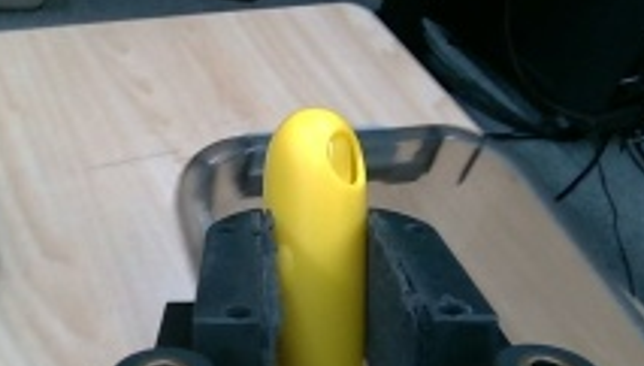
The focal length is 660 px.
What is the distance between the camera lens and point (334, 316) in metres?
0.100

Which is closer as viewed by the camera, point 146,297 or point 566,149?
point 146,297

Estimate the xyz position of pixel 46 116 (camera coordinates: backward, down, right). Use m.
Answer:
(-0.427, -0.044, -0.184)

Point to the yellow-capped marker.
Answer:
(315,264)

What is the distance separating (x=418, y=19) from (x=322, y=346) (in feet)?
5.412

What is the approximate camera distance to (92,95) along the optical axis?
0.453 m

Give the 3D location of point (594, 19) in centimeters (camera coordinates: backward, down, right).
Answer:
(-154.7, -36.2, 60.3)

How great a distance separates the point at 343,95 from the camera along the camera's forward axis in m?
0.533

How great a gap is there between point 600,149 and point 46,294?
167.0 cm

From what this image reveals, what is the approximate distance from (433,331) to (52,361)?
0.942 ft

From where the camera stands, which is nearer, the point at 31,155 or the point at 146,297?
the point at 146,297

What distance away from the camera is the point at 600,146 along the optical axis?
177.1 cm

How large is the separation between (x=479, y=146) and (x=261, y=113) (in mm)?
213

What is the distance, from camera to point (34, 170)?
392mm

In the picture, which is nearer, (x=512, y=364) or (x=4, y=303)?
(x=512, y=364)

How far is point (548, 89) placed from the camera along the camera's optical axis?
1.672 meters

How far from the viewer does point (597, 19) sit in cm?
154.6

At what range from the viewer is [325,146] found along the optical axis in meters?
0.107
